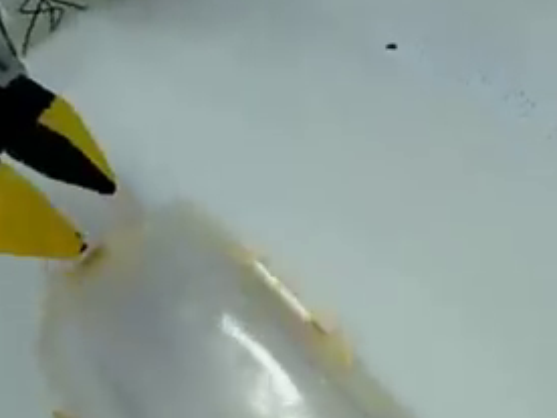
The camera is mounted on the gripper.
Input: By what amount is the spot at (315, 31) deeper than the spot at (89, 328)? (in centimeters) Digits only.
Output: 14.1
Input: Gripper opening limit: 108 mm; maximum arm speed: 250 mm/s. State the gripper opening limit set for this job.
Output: The gripper opening limit is 108 mm.
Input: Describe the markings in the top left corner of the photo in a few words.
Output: Dark, scribbled, crisscrossing lines
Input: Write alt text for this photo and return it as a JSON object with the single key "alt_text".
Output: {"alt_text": "Yellow and black gripper tips beside a shiny, translucent object with yellowish edges on a pale surface."}
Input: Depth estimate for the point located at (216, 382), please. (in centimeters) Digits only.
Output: 21.6
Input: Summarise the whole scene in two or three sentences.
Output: Yellow and black gripper tips reach in from the left over a pale, whitish surface. Near them is a glossy, translucent object with yellowish edges and bright reflections. The image is somewhat blurry, and a small dark speck sits on the surface towards the upper right.
